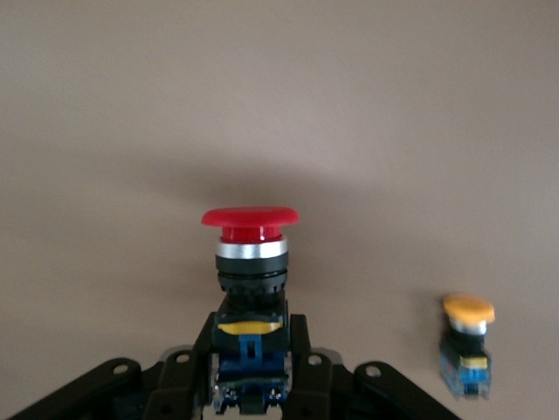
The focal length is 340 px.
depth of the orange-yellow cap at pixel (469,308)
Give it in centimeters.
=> About 28.6 centimeters.
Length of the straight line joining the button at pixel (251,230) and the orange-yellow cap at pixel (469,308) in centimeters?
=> About 24.3 centimeters.
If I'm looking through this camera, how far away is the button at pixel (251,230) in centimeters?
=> About 13.3 centimeters.
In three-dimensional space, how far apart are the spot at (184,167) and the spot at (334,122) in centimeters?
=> About 13.0 centimeters.
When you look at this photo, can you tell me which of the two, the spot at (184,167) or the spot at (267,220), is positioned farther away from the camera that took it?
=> The spot at (184,167).
